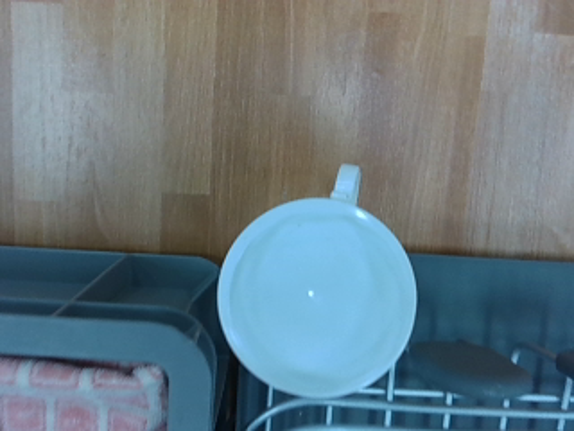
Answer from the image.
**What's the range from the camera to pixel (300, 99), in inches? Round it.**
12

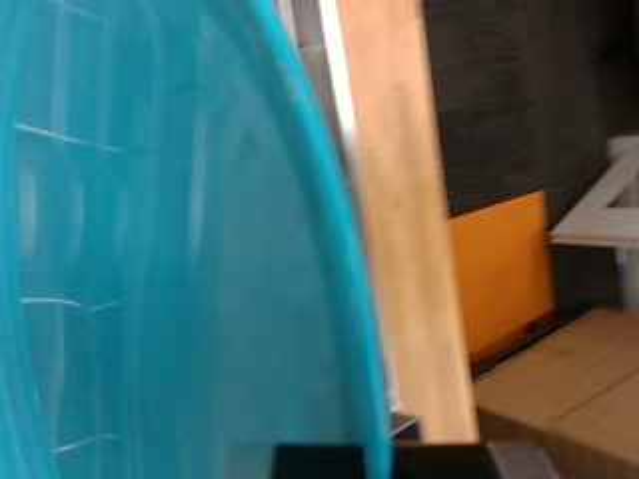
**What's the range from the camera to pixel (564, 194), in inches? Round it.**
67

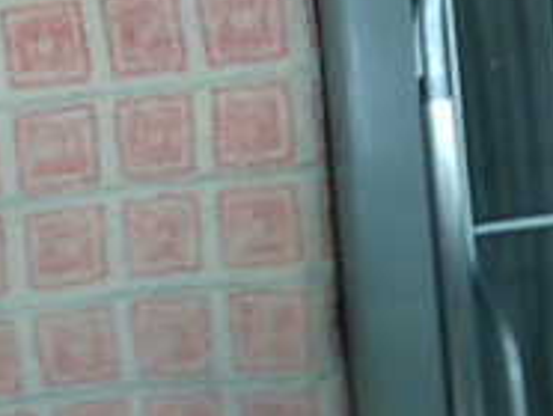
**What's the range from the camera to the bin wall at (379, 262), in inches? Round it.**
7

